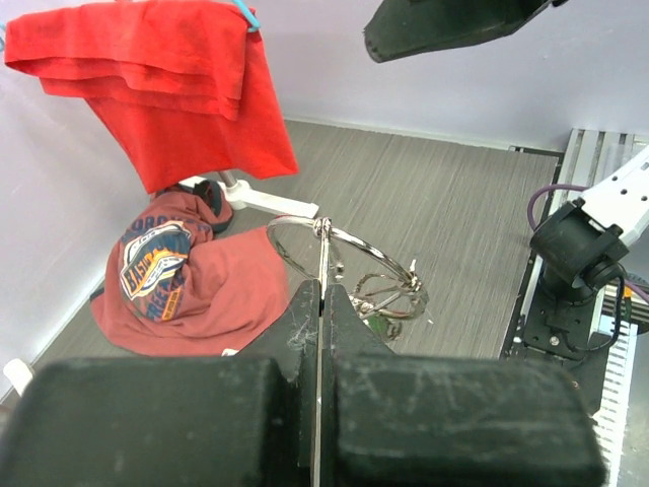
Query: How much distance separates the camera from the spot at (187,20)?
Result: Around 464 mm
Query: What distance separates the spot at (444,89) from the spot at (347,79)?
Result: Around 201 mm
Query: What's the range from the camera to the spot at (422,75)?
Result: Around 728 mm
